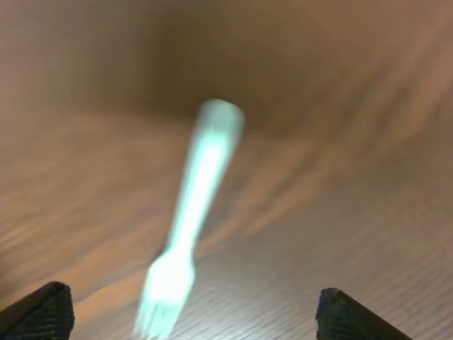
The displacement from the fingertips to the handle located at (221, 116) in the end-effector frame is 19 mm to the right, 12 mm up and 169 mm forward.
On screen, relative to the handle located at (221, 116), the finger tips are lower.
